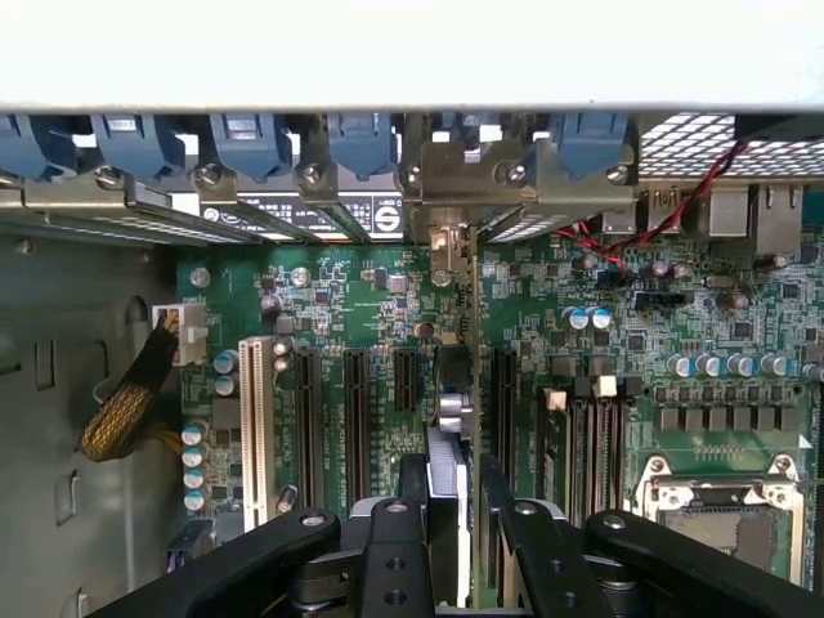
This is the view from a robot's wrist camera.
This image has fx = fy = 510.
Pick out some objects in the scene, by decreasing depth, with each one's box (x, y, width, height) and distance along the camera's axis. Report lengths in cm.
green computer motherboard: [178, 229, 646, 357], 21.5 cm
blue plastic clip: [556, 112, 72, 66], 8.9 cm
blue plastic clip: [91, 113, 94, 67], 8.8 cm
blue plastic clip: [327, 113, 71, 67], 8.8 cm
blue plastic clip: [210, 113, 82, 70], 8.8 cm
blue plastic clip: [0, 115, 79, 67], 8.7 cm

